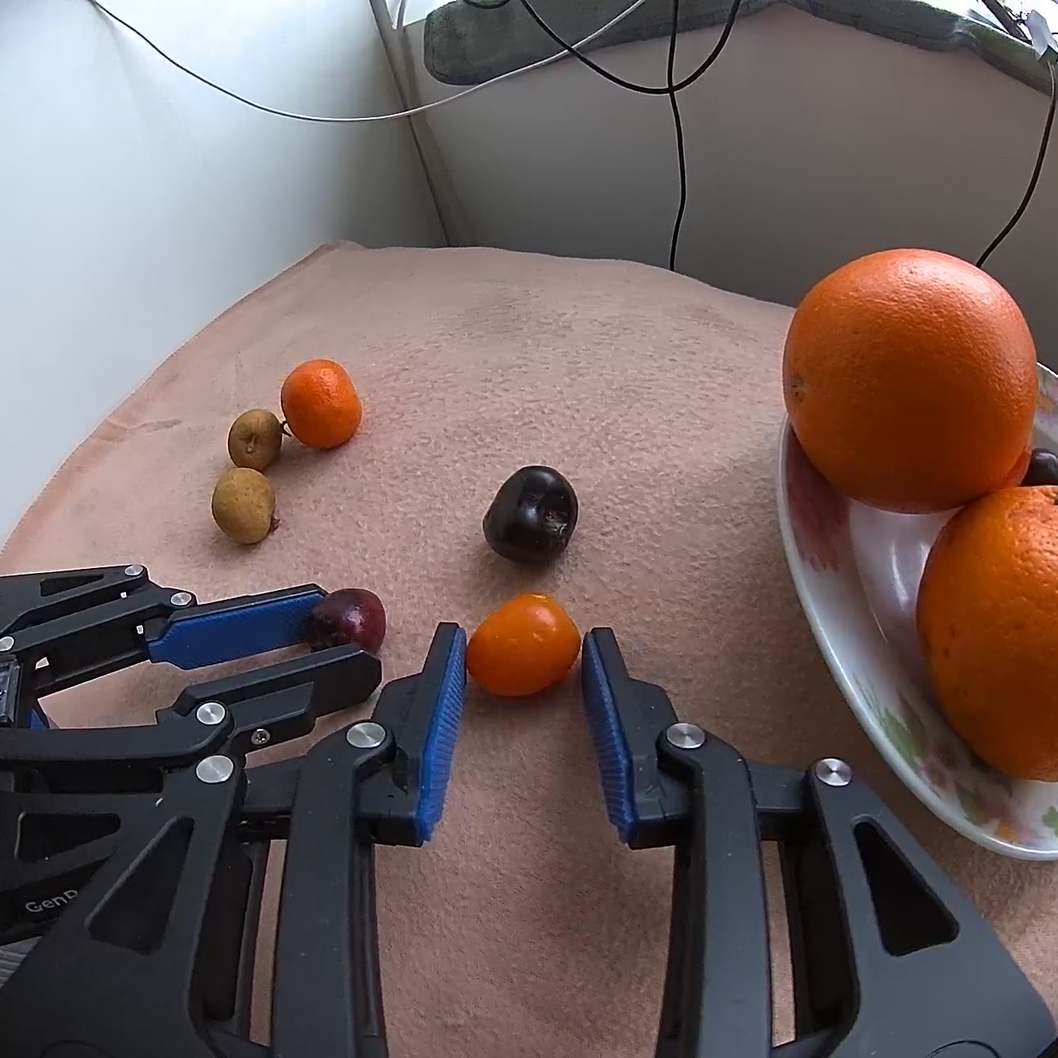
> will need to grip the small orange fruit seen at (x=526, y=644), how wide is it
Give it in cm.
I'd say 2.8 cm.
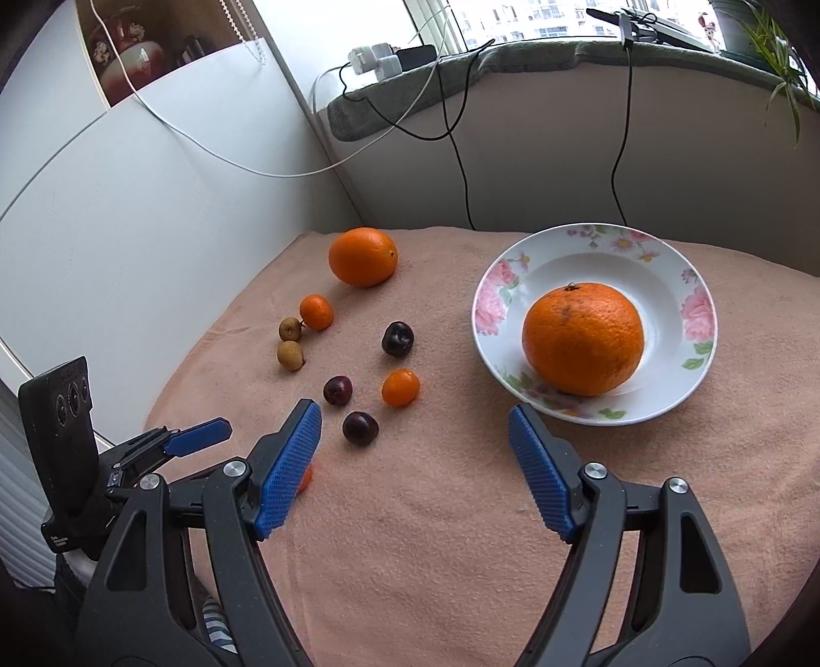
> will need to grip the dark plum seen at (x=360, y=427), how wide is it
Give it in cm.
I'd say 2.5 cm.
